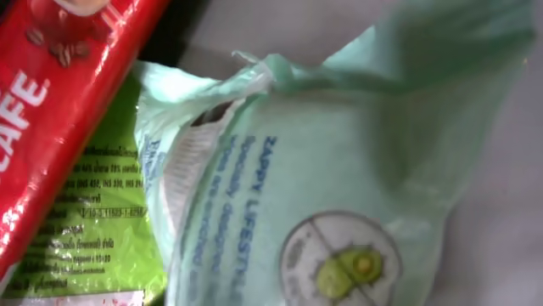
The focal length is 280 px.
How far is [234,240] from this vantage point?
0.06m

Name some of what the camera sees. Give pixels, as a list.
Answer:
- green packet [340,153]

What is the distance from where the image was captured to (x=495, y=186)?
0.300 ft

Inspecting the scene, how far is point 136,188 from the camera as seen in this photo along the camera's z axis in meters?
0.11

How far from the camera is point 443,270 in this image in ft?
0.33

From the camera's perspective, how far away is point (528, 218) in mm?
92

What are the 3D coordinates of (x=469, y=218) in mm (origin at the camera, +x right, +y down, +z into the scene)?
(68, 23, 94)

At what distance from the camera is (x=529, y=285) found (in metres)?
0.10

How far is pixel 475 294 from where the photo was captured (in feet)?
0.33

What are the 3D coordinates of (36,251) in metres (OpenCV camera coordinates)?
(-0.094, 0.039, 0.108)

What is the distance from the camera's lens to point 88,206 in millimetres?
108

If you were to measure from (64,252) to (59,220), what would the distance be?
0.01 meters

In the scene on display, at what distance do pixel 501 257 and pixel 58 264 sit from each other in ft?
0.55

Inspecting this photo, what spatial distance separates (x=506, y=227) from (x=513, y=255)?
1.1 centimetres
